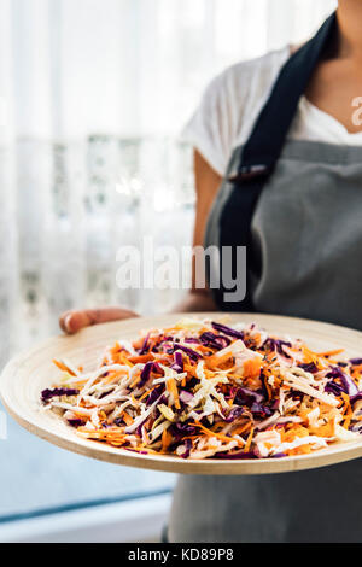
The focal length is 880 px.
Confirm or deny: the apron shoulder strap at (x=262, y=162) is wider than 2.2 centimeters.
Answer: yep
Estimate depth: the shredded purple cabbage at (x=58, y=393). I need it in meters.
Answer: It's about 0.902 meters away.
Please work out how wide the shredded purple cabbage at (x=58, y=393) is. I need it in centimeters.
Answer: 0.9 centimeters or so.
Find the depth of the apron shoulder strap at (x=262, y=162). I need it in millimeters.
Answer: Depth: 1105 millimeters.
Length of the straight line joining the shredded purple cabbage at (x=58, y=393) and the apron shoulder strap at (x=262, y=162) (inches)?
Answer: Best guess: 16.0 inches.
